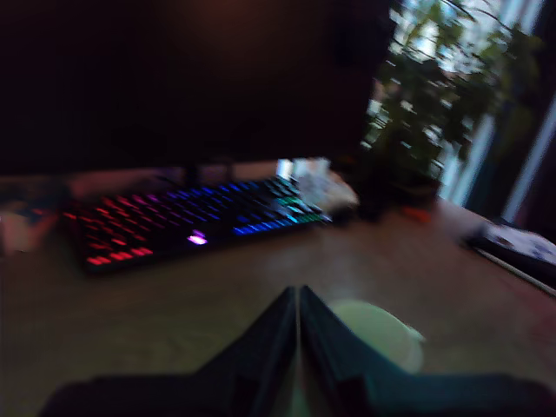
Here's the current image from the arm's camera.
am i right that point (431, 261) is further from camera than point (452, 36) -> no
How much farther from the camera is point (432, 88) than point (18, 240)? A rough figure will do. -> 28 centimeters
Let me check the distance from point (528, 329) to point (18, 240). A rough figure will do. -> 63 centimeters
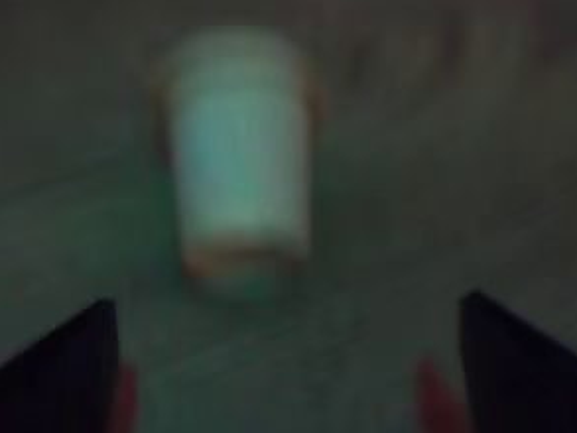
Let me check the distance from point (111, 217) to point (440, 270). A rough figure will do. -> 7 centimeters
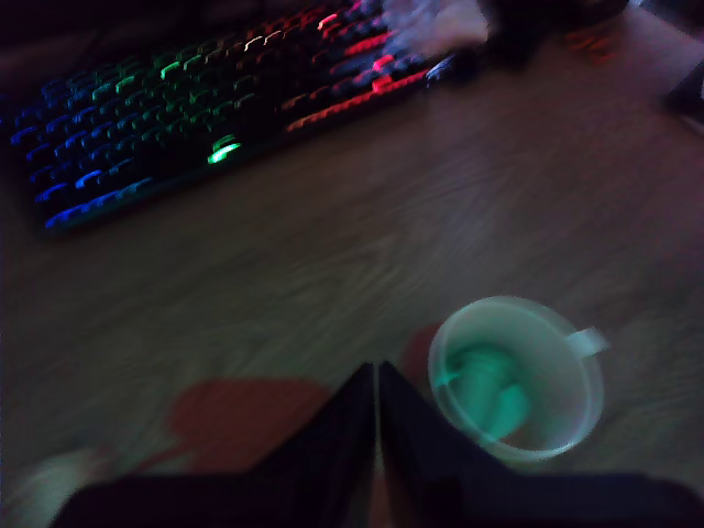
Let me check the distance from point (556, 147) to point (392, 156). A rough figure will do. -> 16 centimeters
